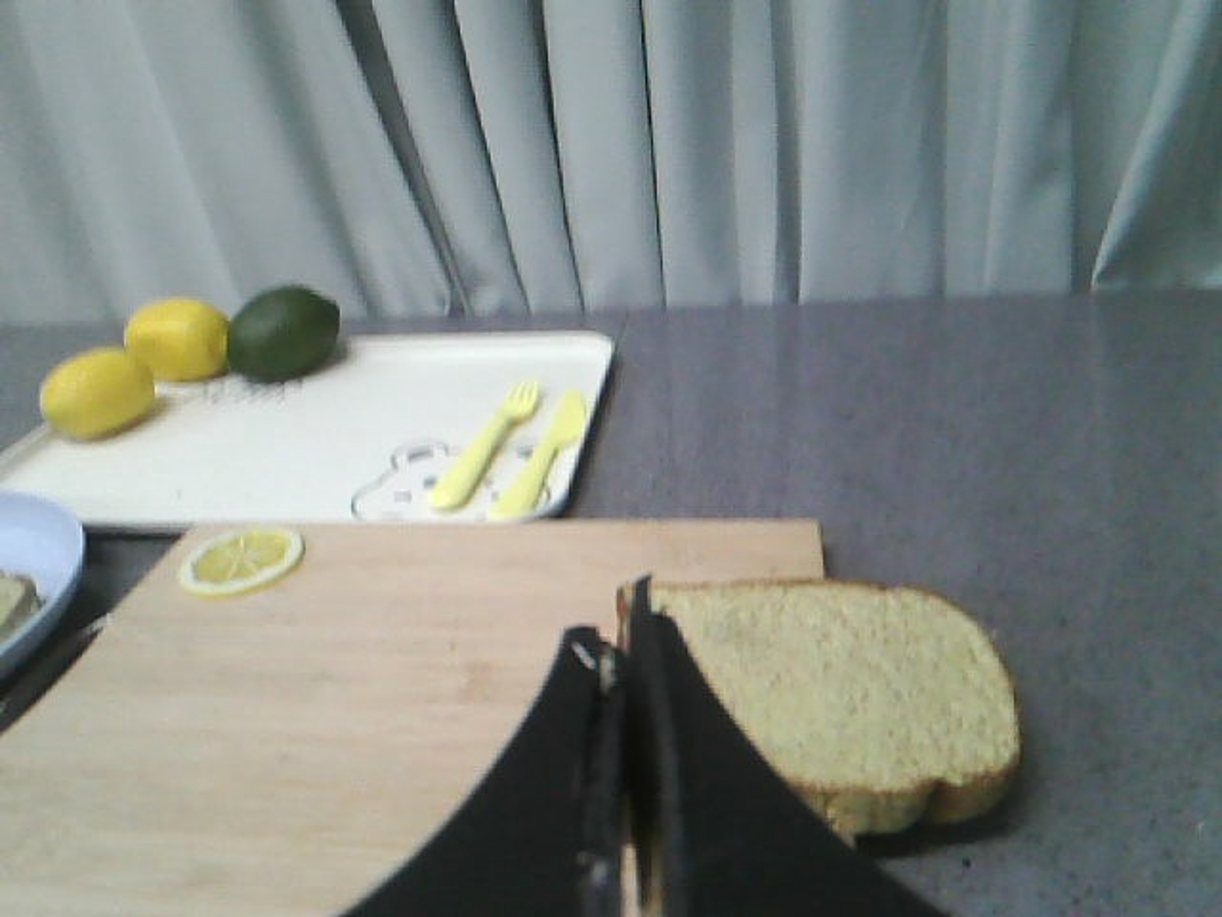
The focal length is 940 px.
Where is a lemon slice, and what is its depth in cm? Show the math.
Position in the image: (241, 558)
Endpoints: (179, 574), (304, 549)
Apparent size = sqrt((304 - 179)^2 + (574 - 549)^2) = 127 px
Physical size ≈ 6.1 cm
Distance from the camera = focal length * physical size / apparent size = 940 * 6.1 / 127 = 45.1 cm
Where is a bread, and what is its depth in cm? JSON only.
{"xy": [841, 692], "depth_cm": 34.0}
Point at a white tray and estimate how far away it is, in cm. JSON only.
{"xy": [327, 447], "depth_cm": 60.4}
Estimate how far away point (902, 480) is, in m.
0.522
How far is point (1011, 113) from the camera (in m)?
0.684
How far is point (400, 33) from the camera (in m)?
0.715
